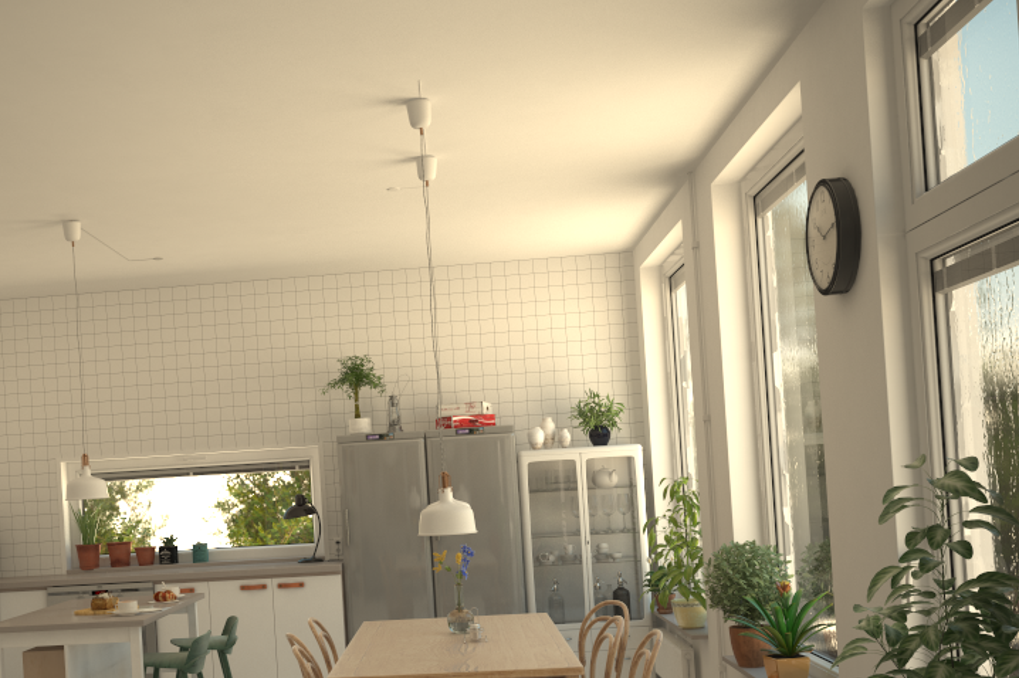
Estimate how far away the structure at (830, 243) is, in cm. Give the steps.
Edges: (833, 177), (833, 294)
True size ≈ 37.2 cm
Apparent size = 294 − 177 = 117 px
Focal length ≈ 1260 px
Depth = focal length × true size ÷ apparent size = 1260 × 37.2 ÷ 117 = 400.6 cm
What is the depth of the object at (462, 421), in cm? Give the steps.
Edges: (435, 423), (496, 420)
True size ≈ 40.4 cm
Apparent size = √((496 − 435)² + (423 − 420)²) = 61 px
Depth = focal length × true size ÷ apparent size = 1260 × 40.4 ÷ 61 = 834.5 cm
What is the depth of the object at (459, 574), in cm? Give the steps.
Edges: (461, 546), (462, 633)
True size ≈ 37.9 cm
Apparent size = √((462 − 461)² + (633 − 546)²) = 87 px
Depth = focal length × true size ÷ apparent size = 1260 × 37.9 ÷ 87 = 548.9 cm
